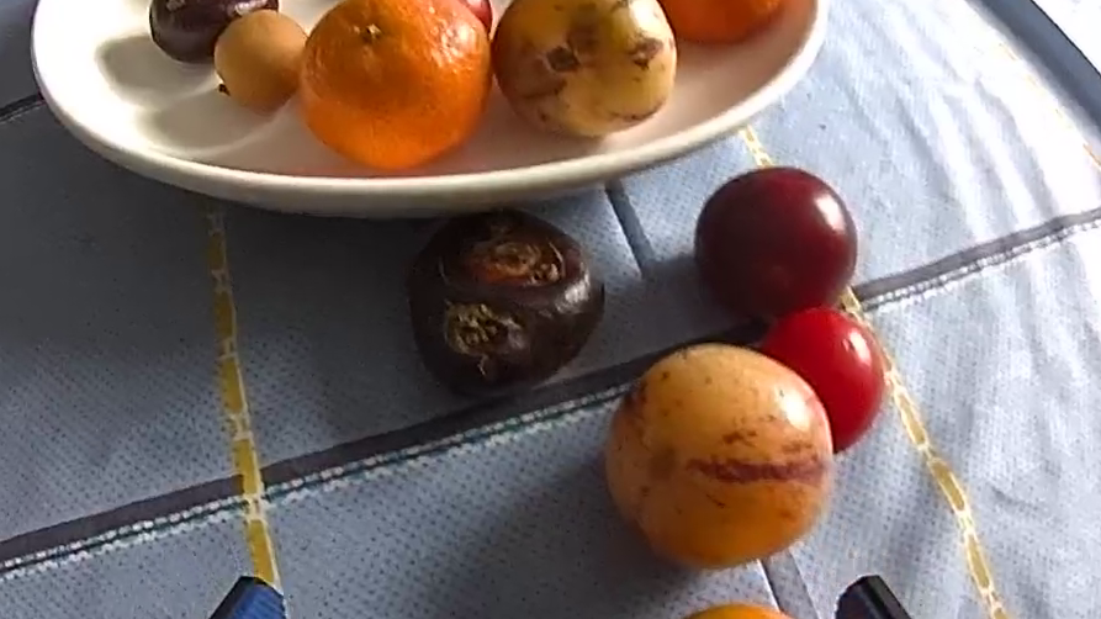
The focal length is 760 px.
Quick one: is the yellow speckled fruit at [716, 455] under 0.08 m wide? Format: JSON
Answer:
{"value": true}
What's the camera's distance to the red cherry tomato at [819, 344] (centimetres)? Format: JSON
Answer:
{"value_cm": 15.5}
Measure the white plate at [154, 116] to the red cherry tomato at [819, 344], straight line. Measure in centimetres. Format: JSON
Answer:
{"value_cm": 18.8}
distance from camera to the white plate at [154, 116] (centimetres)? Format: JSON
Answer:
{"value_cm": 18.6}
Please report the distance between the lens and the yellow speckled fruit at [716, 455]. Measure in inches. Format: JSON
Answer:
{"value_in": 5.1}
